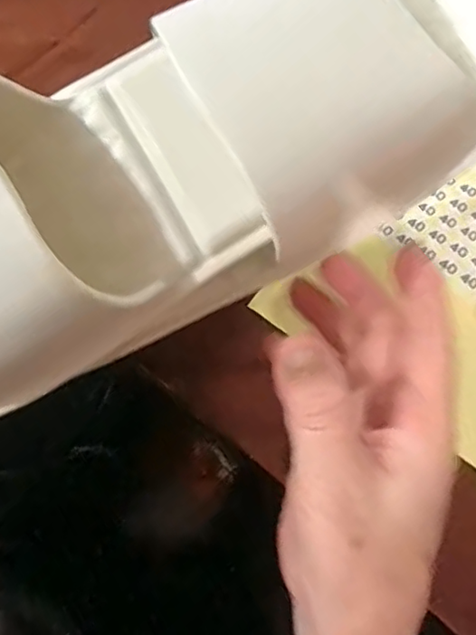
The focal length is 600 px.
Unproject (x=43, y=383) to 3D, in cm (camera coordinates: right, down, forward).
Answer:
(-7.7, 2.5, 23.4)

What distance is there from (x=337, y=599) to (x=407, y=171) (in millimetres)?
150

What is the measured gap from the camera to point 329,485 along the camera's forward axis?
0.708 feet

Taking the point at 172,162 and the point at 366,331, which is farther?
the point at 366,331

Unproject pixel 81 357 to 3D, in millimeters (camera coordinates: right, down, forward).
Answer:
(-61, 15, 229)

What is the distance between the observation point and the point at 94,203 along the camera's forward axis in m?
0.23

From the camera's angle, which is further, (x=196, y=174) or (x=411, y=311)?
(x=411, y=311)

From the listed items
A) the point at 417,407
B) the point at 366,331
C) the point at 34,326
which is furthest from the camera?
the point at 366,331

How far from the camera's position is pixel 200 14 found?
0.717 ft

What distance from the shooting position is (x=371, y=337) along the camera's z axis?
0.26 m

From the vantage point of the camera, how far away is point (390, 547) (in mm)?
215

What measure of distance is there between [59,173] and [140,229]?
0.04m

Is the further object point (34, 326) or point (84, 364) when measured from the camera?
point (84, 364)

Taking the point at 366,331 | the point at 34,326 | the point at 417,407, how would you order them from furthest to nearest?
the point at 366,331 → the point at 417,407 → the point at 34,326

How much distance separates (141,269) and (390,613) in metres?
0.14

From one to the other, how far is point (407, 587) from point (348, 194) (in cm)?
13.5

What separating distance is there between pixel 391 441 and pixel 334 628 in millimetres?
65

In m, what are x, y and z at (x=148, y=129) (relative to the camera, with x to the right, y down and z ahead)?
(-0.034, -0.073, 0.220)

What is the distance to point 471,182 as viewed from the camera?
38.2cm

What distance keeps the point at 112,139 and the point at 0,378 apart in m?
0.10

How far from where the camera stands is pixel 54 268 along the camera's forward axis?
19.6 centimetres

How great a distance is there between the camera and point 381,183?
22.2 cm

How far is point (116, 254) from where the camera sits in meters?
0.23
